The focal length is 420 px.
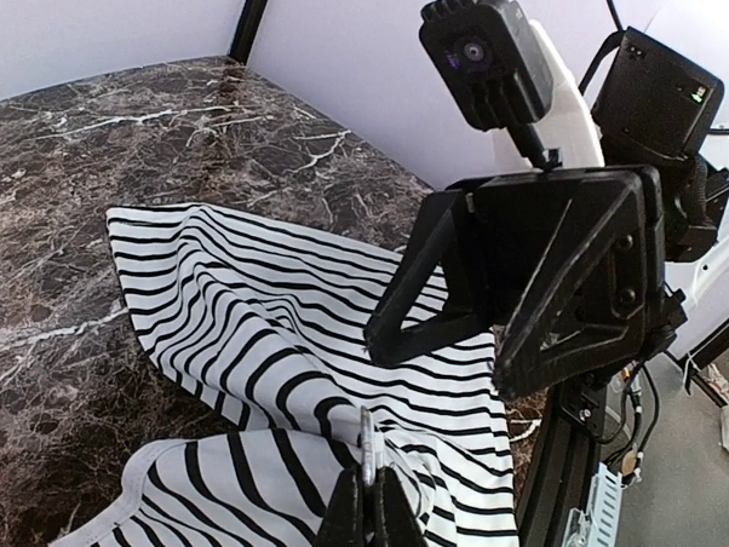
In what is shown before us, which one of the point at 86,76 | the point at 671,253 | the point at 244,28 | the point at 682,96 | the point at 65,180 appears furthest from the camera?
the point at 244,28

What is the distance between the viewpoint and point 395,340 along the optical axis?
0.143 metres

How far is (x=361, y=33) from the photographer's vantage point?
1.987 ft

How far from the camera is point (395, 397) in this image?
12.39 inches

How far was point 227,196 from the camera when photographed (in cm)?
39.7

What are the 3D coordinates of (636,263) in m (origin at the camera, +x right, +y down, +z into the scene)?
(0.095, -0.003, 0.124)

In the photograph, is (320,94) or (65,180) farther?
(320,94)

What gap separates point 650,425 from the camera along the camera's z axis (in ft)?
1.389

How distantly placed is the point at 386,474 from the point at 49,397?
0.233 meters

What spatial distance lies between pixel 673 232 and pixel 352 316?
0.258 m

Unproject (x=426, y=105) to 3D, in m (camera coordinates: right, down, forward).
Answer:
(0.099, -0.261, 0.609)

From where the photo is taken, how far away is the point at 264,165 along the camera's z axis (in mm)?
460

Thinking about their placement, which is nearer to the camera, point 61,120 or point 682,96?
point 682,96

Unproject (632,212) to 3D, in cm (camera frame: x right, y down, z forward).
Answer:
(8.9, -2.0, 11.7)

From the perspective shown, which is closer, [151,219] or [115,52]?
[151,219]

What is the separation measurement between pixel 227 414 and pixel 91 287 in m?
0.143

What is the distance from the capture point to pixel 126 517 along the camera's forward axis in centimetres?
17.4

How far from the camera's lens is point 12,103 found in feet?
1.143

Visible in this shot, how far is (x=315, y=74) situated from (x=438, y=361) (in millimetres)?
558

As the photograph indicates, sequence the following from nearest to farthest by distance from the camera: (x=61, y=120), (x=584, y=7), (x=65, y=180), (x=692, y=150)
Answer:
(x=692, y=150), (x=65, y=180), (x=61, y=120), (x=584, y=7)

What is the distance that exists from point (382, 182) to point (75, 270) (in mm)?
387

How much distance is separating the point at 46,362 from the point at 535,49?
317 millimetres

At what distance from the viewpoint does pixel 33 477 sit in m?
0.164
